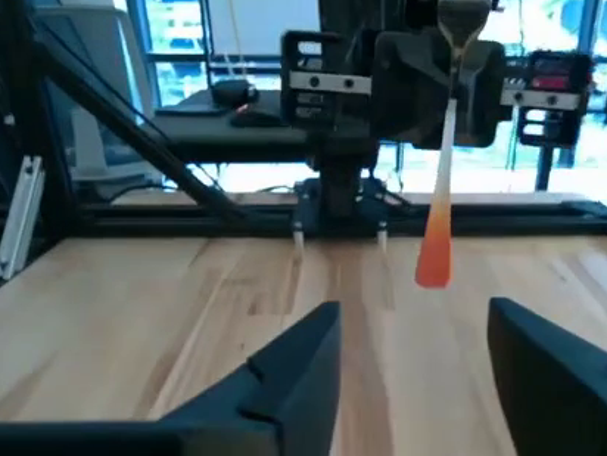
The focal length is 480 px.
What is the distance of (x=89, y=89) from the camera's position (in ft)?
1.947

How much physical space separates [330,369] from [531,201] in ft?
2.243

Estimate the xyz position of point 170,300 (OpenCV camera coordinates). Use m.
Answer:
(-0.134, 0.074, 0.512)

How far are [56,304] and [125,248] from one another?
0.430 ft

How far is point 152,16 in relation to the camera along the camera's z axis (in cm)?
344.2

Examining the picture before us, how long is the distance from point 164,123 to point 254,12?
232.8cm

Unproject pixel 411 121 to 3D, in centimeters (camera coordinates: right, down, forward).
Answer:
(5.8, -5.6, 24.9)

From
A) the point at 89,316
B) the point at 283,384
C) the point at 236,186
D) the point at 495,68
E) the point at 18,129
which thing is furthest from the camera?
the point at 236,186

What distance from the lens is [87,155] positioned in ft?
6.756

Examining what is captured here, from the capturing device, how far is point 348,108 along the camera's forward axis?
11.25 inches

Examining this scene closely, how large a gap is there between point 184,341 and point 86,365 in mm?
79

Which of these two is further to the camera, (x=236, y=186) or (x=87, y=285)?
(x=236, y=186)

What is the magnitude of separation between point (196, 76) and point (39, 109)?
10.090 ft

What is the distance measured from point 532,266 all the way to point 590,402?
1.728ft

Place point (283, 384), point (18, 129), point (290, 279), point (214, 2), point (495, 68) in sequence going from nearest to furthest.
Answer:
point (283, 384), point (495, 68), point (290, 279), point (18, 129), point (214, 2)

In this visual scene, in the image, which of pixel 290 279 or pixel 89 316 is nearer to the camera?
pixel 89 316

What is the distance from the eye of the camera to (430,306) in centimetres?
47.0

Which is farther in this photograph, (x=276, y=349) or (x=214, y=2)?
(x=214, y=2)

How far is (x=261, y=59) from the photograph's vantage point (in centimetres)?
319.0

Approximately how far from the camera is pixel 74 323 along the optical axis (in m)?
0.482

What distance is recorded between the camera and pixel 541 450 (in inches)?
2.88

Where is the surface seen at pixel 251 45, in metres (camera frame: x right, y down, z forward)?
(-0.320, -1.167, 3.160)

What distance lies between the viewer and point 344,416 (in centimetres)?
34.5
